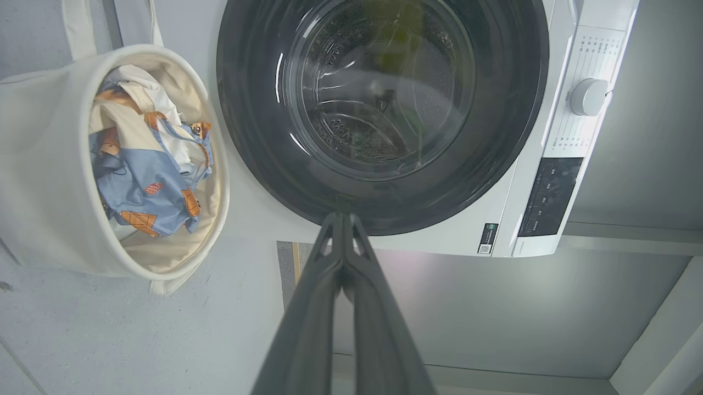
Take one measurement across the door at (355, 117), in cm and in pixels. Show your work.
Real size: about 48.3 cm
Opposite edges: (224, 117), (536, 117)
Apparent size = 536 - 224 = 312 px
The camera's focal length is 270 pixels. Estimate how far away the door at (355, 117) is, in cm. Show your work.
Depth = focal length * real size / apparent size = 270 * 48.3 / 312 = 41.8 cm
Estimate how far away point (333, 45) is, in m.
0.443
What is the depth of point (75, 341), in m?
0.436
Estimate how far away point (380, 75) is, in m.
0.457
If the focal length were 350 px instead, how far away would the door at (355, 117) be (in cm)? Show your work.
Depth = focal length * real size / apparent size = 350 * 48.3 / 312 = 54.2 cm
